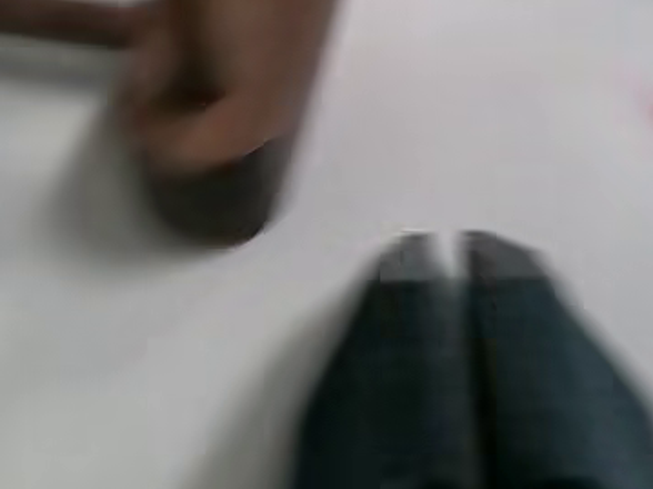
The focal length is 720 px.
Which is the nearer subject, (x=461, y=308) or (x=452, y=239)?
(x=461, y=308)

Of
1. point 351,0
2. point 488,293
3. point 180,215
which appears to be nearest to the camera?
point 488,293

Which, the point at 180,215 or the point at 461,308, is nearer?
the point at 461,308

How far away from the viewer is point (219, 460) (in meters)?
0.089

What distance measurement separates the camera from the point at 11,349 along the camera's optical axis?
0.098 metres

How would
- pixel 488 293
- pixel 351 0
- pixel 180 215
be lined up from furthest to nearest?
pixel 351 0 > pixel 180 215 > pixel 488 293

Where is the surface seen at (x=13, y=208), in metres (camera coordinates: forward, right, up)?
(0.110, -0.046, 0.006)

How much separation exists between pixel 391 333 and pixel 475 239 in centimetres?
2.6

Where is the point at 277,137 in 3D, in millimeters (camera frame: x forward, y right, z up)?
(95, -6, 14)

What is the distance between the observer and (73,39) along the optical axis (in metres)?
0.121

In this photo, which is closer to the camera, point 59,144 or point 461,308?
point 461,308

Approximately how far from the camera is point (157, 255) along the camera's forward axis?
0.106 meters

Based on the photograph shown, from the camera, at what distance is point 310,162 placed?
0.117 m

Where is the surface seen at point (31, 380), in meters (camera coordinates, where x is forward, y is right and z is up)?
(0.096, -0.038, -0.017)

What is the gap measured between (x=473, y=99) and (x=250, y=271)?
5.1 cm

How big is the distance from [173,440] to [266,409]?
1.2cm

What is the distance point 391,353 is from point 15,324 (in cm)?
5.5

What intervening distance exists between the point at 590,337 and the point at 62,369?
0.066 m

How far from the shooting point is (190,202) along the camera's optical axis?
0.100 metres

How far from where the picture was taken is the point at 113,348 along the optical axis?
98mm

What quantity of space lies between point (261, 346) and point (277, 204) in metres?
0.023

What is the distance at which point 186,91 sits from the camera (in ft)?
0.321

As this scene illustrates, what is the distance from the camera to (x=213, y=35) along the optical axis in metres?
0.093
